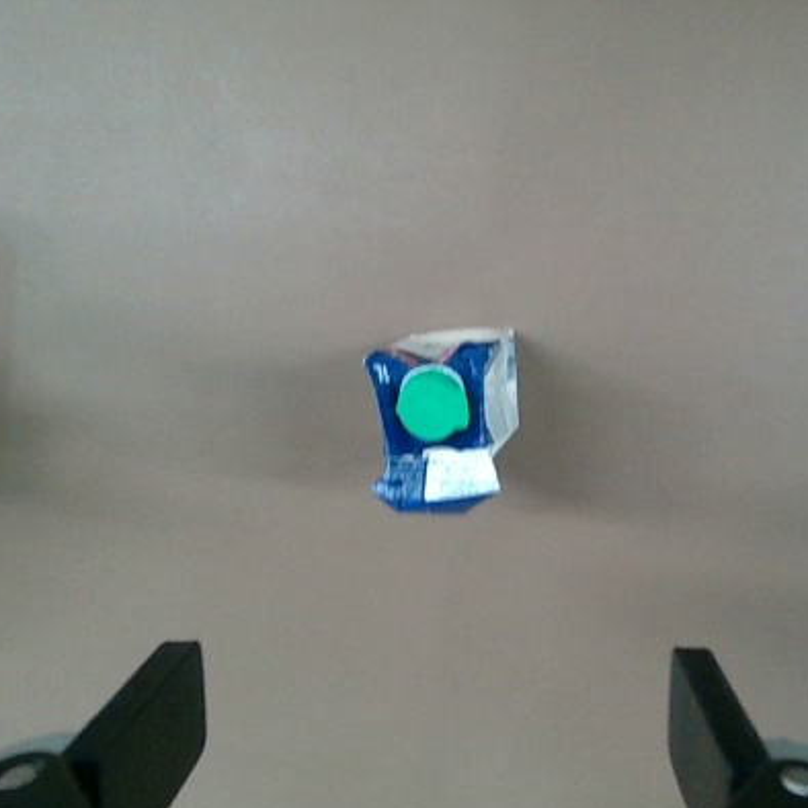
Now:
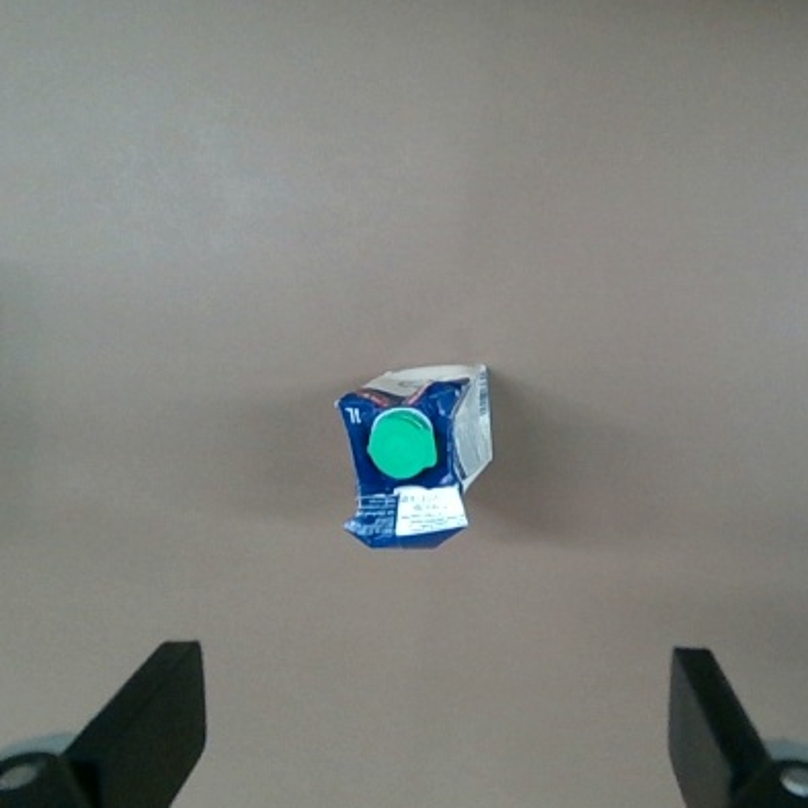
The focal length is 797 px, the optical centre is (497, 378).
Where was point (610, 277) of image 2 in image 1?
[645, 240]
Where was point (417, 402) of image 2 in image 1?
[448, 361]
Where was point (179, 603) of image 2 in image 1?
[195, 569]
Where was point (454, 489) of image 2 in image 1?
[485, 451]
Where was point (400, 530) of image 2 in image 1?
[429, 494]
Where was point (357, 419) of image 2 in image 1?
[386, 378]
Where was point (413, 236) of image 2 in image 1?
[440, 194]
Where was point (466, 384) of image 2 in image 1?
[496, 346]
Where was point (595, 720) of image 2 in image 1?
[619, 696]
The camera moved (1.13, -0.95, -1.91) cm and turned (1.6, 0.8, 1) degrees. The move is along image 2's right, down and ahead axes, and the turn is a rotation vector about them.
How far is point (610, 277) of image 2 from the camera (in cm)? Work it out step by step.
Match in image 1: (645, 240)
Lens distortion: small
With the camera's turn undone = (645, 240) rotated by (-1.6, -0.8, -1) degrees = (631, 261)
Disparity in x = 631 − 610 = 21 px
Pixels from centre = 631 − 497 = 134 px
Depth = (focal length × move right − pixels from centre × move ahead) ÷ disparity = (797 × 1.13 − 134 × (-1.91)) ÷ 21 = (900.61 − (-255.94)) ÷ 21 = 1156.55 ÷ 21 = 55.1 cm
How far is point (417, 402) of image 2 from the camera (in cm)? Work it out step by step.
Match in image 1: (448, 361)
Lens distortion: small
With the camera's turn undone = (448, 361) rotated by (-1.6, -0.8, -1) degrees = (437, 384)
Disparity in x = 437 − 417 = 20 px
Pixels from centre = 437 − 497 = -60 px
Depth = (focal length × move right − pixels from centre × move ahead) ÷ disparity = (797 × 1.13 − (-60) × (-1.91)) ÷ 20 = (900.61 − 114.6) ÷ 20 = 786.01 ÷ 20 = 39.3 cm
